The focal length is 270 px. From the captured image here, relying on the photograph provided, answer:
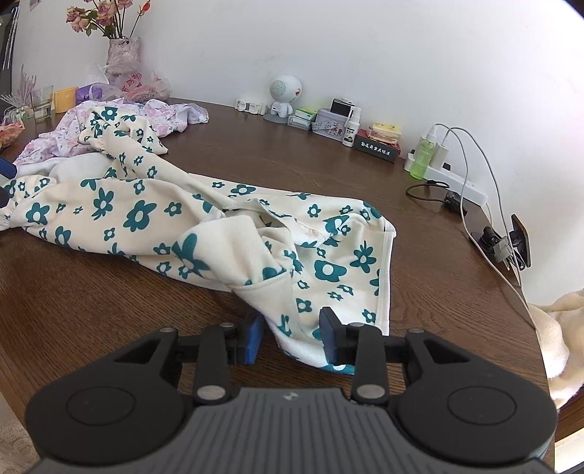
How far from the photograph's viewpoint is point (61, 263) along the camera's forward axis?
7.19 inches

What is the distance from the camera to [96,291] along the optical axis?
0.571 feet

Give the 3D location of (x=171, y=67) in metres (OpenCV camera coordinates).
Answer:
(-0.410, -0.615, 0.716)

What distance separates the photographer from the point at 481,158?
0.560 meters

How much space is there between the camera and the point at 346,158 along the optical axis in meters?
0.530

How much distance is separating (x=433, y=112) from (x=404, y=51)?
0.561 feet

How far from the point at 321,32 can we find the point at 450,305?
2.255 feet

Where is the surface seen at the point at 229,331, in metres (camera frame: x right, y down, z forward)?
(-0.022, 0.030, 0.092)

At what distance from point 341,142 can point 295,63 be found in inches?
10.48

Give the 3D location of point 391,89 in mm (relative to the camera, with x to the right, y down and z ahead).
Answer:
(249, -395, 570)

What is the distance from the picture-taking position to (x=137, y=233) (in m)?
0.177

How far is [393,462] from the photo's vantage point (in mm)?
35

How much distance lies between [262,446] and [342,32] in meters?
0.766

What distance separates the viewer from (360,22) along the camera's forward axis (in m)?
0.490

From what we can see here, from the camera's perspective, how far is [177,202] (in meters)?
0.182

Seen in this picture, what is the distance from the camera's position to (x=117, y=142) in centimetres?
26.5

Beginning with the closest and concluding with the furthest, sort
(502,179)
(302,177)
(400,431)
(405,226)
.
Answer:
(400,431)
(405,226)
(302,177)
(502,179)

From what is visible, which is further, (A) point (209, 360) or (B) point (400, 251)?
(B) point (400, 251)

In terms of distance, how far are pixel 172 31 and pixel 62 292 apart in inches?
36.53

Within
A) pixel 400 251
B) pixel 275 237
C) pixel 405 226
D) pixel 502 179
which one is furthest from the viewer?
pixel 502 179

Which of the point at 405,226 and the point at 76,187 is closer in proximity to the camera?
the point at 76,187

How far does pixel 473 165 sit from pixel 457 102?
0.171m

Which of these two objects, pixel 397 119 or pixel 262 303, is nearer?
pixel 262 303
